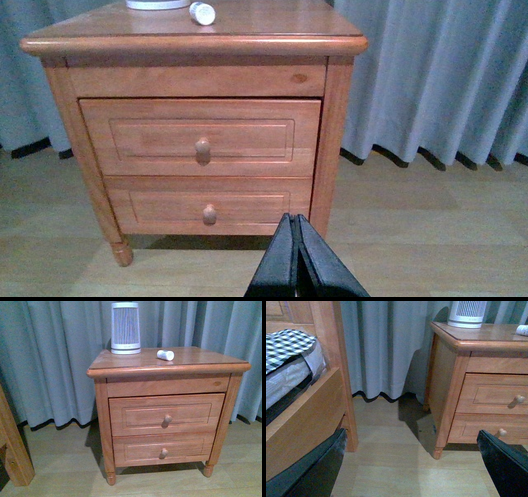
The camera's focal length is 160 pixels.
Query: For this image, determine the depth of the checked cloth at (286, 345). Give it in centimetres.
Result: 36.3 centimeters or so.
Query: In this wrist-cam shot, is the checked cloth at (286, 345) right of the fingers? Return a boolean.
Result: false
